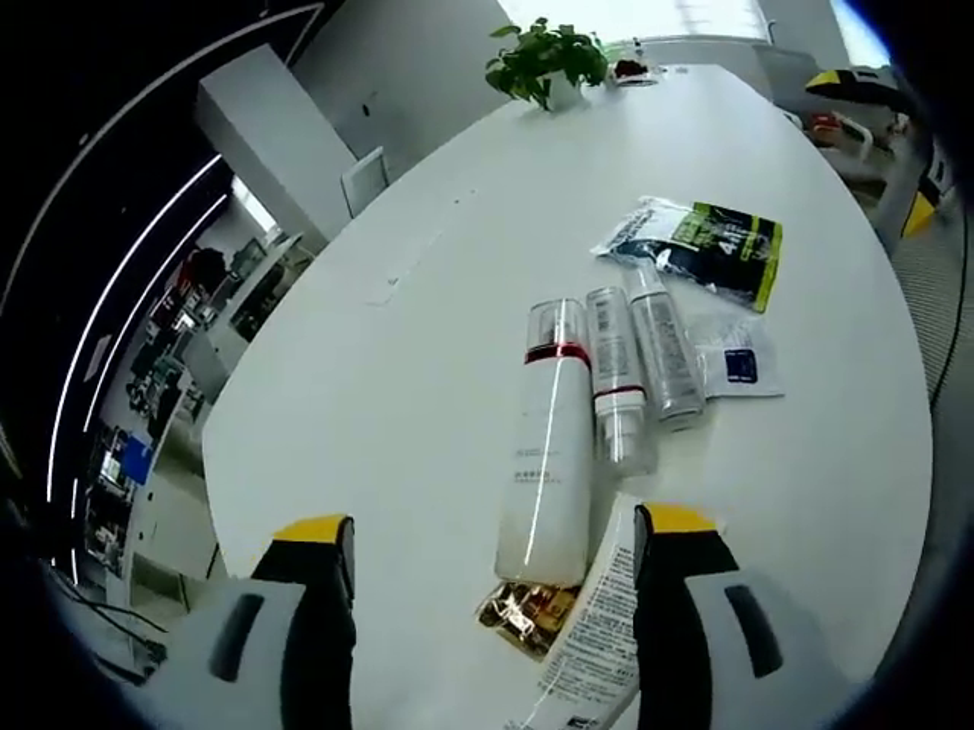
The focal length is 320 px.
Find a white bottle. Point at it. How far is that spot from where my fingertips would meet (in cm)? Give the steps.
Where the fingertips would meet: pixel (488, 487), depth ≈ 12.4 cm
White bottle: pixel (542, 540), depth ≈ 12.4 cm
Forward = object depth - fingertip depth = 12.4 - 12.4 = 0.0 cm
Right of the fingertips ≈ 2.4 cm
Down from the fingertips ≈ 2.7 cm
Total distance = sqrt(forward^2 + right^2 + down^2) = sqrt(0.0^2 + 2.4^2 + 2.7^2) = 3.6 cm
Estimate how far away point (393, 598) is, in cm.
16.6
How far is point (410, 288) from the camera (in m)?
0.389
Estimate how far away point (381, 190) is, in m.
1.185
